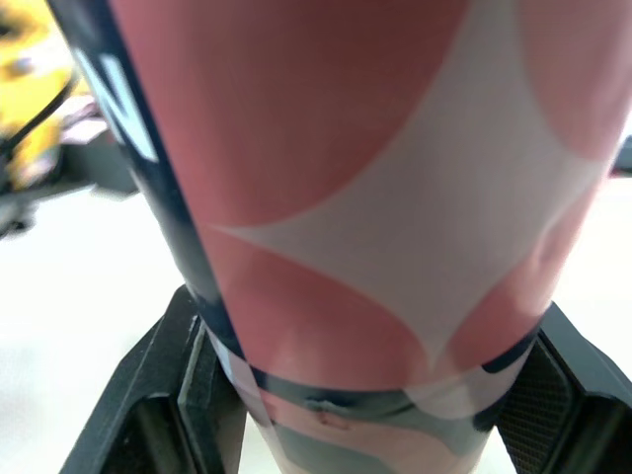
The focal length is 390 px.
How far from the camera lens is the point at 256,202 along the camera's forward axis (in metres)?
0.04

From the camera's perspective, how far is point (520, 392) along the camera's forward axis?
0.07 metres

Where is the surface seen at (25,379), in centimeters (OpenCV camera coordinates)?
(-17.1, 8.1, 22.1)

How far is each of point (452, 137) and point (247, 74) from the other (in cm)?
2.1

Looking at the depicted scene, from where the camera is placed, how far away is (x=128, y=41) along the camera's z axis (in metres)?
0.04

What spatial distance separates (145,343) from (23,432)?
187mm

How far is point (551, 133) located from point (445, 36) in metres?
0.02

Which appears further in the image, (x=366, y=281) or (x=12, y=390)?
(x=12, y=390)

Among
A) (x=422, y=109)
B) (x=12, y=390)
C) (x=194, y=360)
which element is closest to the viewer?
(x=422, y=109)

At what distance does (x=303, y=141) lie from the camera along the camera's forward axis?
0.127ft

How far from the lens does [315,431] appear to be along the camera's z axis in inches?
2.37

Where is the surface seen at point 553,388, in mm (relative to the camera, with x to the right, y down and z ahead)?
(37, 24, 60)

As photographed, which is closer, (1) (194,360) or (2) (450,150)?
(2) (450,150)

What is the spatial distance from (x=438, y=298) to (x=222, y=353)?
33mm

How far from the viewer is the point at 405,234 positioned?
45 millimetres

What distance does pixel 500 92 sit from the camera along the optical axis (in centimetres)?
3.7

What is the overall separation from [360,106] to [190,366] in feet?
0.16

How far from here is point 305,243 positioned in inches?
1.79

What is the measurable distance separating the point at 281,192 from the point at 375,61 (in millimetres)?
16

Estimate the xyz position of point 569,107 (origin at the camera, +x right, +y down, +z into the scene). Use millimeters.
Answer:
(26, -14, 40)

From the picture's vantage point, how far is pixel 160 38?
36mm

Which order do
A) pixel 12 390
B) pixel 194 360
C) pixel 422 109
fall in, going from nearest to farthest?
pixel 422 109 → pixel 194 360 → pixel 12 390
